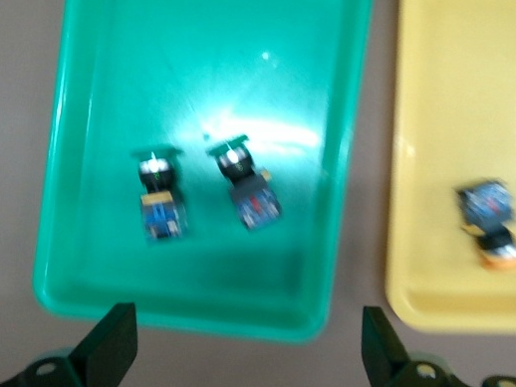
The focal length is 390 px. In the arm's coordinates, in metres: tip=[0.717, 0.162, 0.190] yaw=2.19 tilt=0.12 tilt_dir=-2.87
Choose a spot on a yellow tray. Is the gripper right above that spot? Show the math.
Yellow tray: pixel (495, 64)
Where the gripper would land: (256, 239)
Error right in the picture ≈ 0.225 m
Error up in the picture ≈ 0.159 m
Picture right, in the arm's axes = (cos(yaw), sin(yaw)) = (cos(2.19), sin(2.19)) = (-0.580, 0.814)
Picture up, in the arm's axes = (-sin(yaw), cos(yaw)) = (-0.814, -0.580)
Move = error right · picture right + error up · picture up = 0.225 · (-0.580, 0.814) + 0.159 · (-0.814, -0.580) = (-0.260, 0.091) m
New position = tip + move = (0.717, 0.162) + (-0.260, 0.091) = (0.457, 0.253) m
Distance to move = √((-0.260)² + 0.091²) = 0.275 m
Lined up (within 0.02 m)? 0.275 ≥ 0.02, so no
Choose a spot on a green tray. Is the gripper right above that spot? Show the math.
Green tray: pixel (205, 26)
Where the gripper would land: (256, 239)
Error right in the picture ≈ -0.043 m
Error up in the picture ≈ 0.194 m
Picture right, in the arm's axes = (cos(yaw), sin(yaw)) = (cos(2.19), sin(2.19)) = (-0.580, 0.814)
Picture up, in the arm's axes = (-sin(yaw), cos(yaw)) = (-0.814, -0.580)
Move = error right · picture right + error up · picture up = -0.043 · (-0.580, 0.814) + 0.194 · (-0.814, -0.580) = (-0.133, -0.148) m
New position = tip + move = (0.717, 0.162) + (-0.133, -0.148) = (0.584, 0.014) m
Distance to move = √((-0.133)² + (-0.148)²) = 0.199 m
Lined up (within 0.02 m)? 0.199 ≥ 0.02, so no
